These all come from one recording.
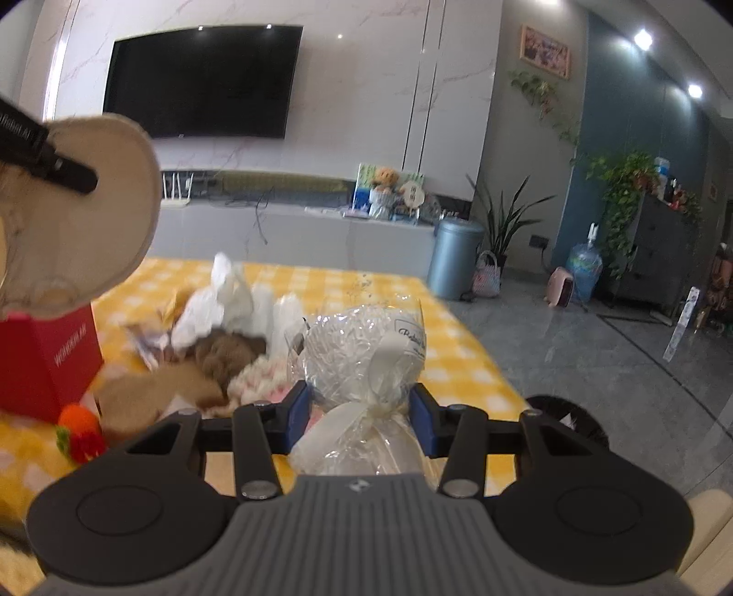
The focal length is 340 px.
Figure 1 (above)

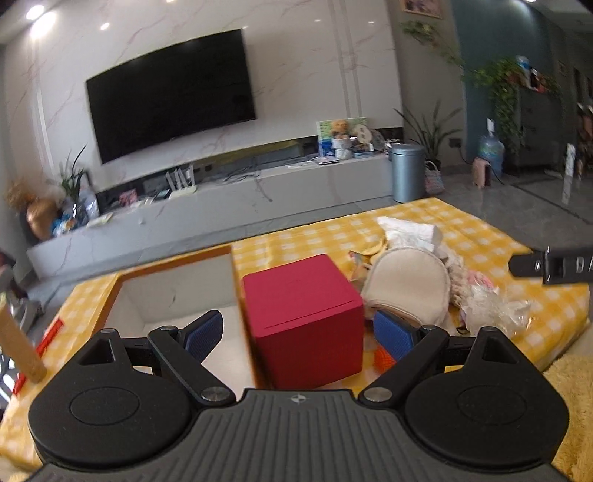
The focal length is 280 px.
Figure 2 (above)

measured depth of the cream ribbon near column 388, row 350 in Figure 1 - 0.4 feet
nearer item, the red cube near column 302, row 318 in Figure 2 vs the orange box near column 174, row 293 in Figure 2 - The red cube
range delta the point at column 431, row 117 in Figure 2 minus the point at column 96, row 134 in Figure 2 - 1.9 feet
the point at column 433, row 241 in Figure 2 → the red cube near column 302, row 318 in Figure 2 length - 0.8 feet
